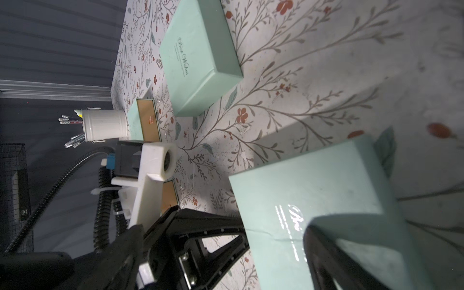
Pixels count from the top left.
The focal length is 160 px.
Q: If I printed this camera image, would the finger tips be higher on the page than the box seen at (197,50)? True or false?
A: False.
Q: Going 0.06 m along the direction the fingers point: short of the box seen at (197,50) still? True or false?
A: true
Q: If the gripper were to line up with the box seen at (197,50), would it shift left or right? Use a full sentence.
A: To grasp the box seen at (197,50), the jaws have to slide left.
